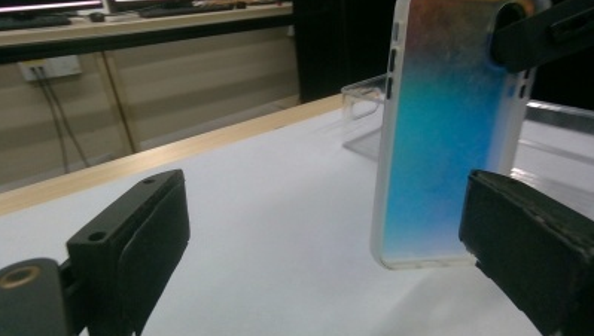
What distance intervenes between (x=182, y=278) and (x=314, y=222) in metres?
0.117

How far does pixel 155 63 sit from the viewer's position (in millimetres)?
1353

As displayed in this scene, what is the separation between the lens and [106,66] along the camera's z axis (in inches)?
48.78

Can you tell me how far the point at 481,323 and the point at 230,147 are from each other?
315mm

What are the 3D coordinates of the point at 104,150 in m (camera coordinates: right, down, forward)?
(-0.814, -0.073, 1.344)

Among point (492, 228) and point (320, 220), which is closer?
point (492, 228)

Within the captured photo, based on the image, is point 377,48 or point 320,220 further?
point 377,48

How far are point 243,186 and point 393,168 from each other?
0.641 feet

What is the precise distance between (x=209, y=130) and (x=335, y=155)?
136.2 centimetres

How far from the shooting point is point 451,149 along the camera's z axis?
0.177m

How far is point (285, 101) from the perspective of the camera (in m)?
1.857

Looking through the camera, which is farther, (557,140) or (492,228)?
(557,140)

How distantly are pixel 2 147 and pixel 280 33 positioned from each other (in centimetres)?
127.7

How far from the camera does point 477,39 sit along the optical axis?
16.1 cm

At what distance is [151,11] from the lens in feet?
4.820

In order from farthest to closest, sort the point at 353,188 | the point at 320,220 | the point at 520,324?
the point at 353,188, the point at 320,220, the point at 520,324

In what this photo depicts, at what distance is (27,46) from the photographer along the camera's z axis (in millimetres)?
822

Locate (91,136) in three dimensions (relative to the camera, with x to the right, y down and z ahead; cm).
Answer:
(-83.3, -13.0, 128.4)

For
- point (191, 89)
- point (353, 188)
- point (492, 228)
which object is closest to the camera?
point (492, 228)

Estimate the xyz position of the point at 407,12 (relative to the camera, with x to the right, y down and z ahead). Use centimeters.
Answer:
(5.1, -7.3, 15.1)

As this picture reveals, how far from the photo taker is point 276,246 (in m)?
0.262

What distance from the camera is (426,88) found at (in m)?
0.164
